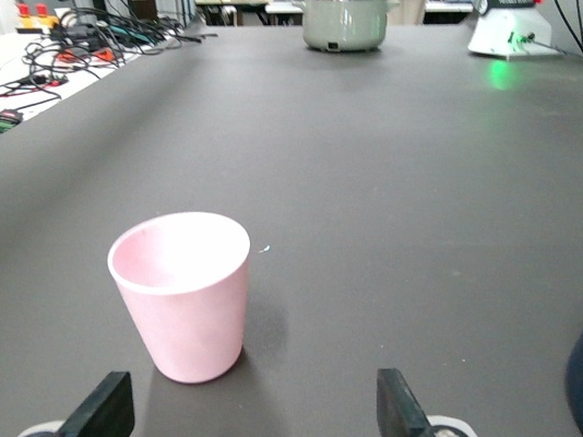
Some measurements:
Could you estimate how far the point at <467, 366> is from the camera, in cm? ~26.1 centimeters.
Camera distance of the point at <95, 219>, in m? ~0.423 meters.
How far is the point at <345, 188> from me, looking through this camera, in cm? ~47.9 centimeters.
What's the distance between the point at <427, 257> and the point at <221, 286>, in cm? ~21.5 centimeters.
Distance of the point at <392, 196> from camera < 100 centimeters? Yes.
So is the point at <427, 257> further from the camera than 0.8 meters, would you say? No.
